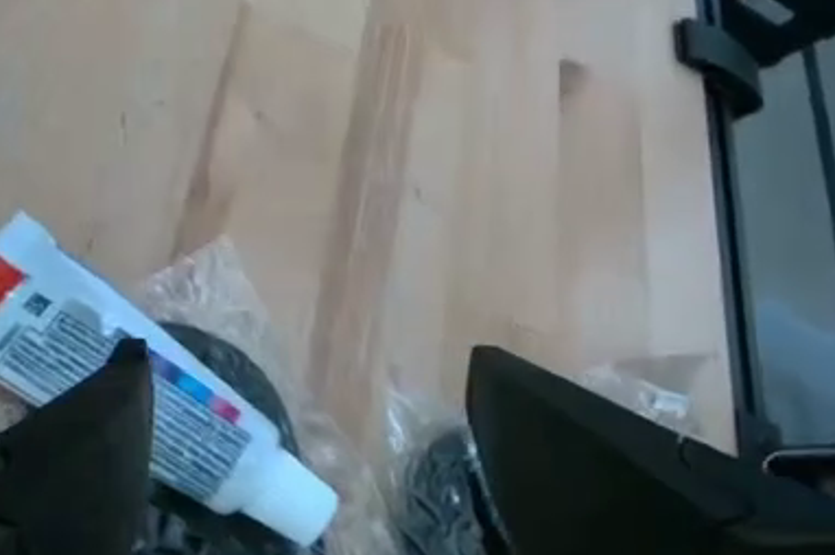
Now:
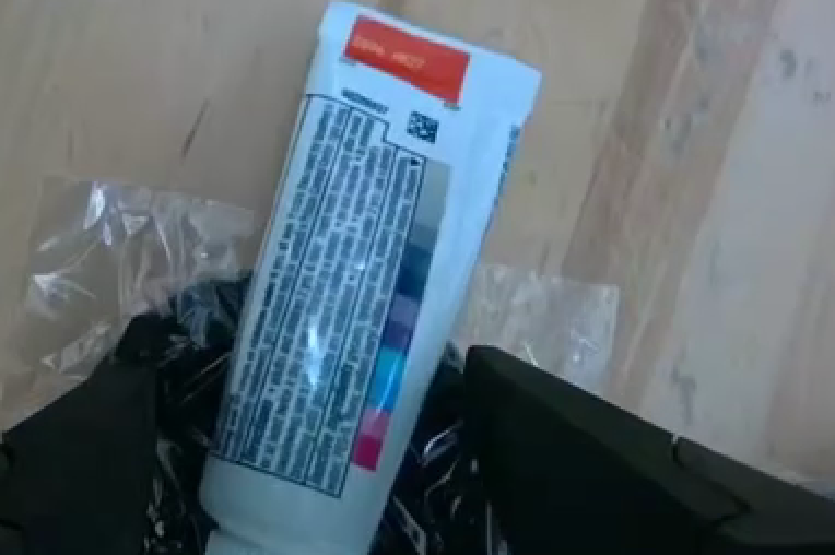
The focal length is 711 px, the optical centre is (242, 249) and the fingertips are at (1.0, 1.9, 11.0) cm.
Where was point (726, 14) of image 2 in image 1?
[383, 167]
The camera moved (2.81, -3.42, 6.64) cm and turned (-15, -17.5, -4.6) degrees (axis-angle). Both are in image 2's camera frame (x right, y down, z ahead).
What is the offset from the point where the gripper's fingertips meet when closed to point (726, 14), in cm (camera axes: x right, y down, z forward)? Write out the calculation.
Match in image 1: (383, 167)
Lens distortion: too large to triangulate
Depth by eye ~ 12.7 cm
Right of the camera ~ 8.8 cm
Down from the camera ~ -4.3 cm
Offset = (right, down, depth) - fingertips = (8.8, -4.3, 12.7) - (1.0, 1.9, 11.0) = (7.8, -6.2, 1.7) cm
If I closed now, would that point be between the fingertips? no
